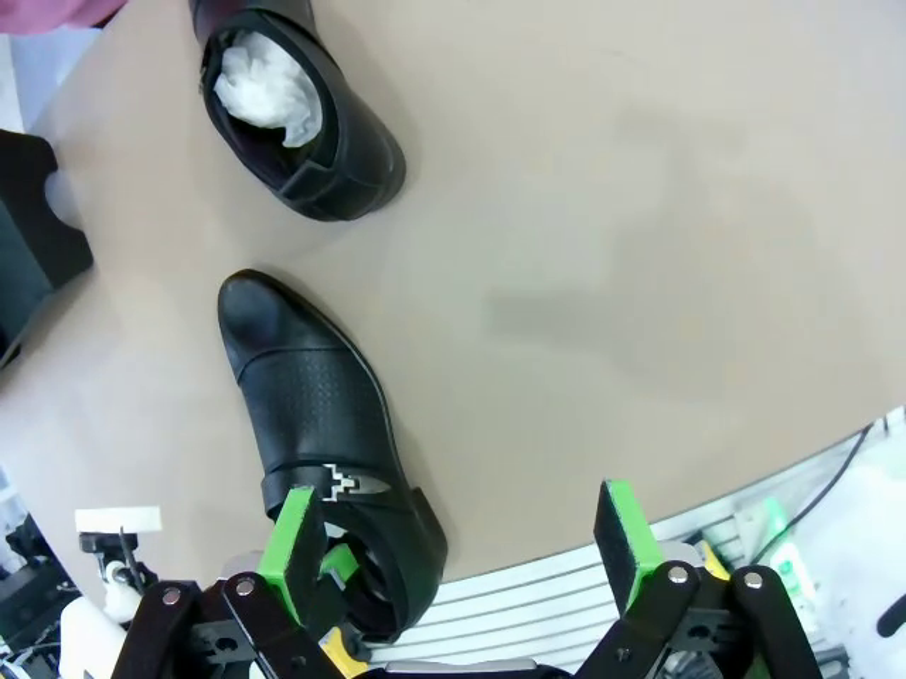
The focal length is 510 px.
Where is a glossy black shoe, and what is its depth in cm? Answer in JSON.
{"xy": [316, 402], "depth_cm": 32.1}
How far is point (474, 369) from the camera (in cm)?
34.1
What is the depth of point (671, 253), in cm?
28.9
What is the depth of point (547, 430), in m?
0.341
